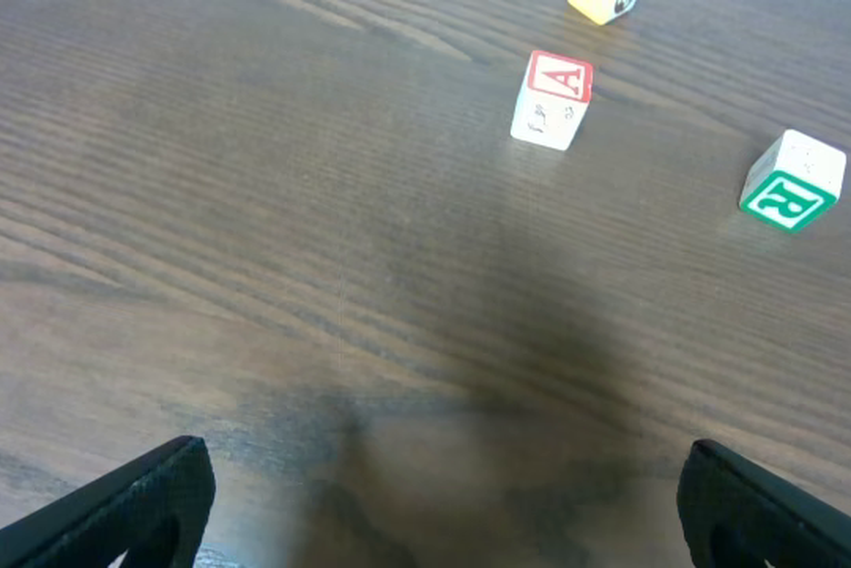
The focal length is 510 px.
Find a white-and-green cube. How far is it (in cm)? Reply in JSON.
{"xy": [796, 174], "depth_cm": 22.6}
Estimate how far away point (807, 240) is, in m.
0.249
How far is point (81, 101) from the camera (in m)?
0.231
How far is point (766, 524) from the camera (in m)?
0.071
